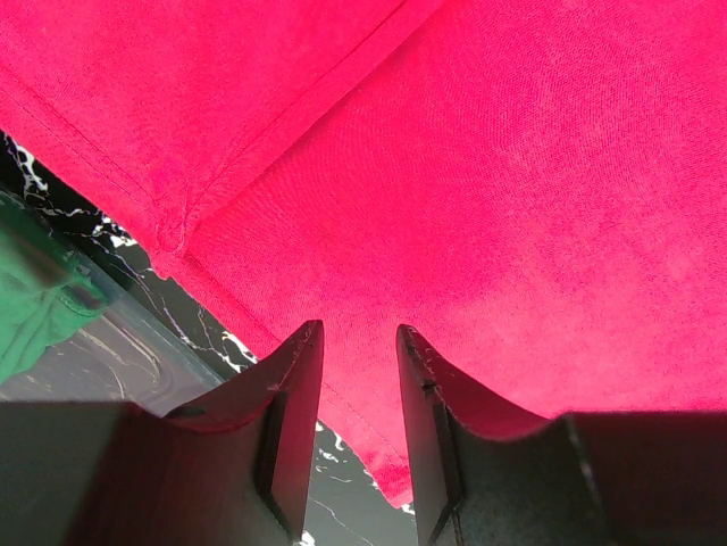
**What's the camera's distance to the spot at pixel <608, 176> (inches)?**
4.9 inches

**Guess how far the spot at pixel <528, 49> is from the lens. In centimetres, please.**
11.1 centimetres

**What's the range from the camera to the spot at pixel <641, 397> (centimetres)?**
16.7 centimetres

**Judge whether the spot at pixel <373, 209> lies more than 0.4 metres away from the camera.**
nope

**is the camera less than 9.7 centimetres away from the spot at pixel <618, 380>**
nope

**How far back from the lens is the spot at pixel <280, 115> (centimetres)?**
13.2 centimetres

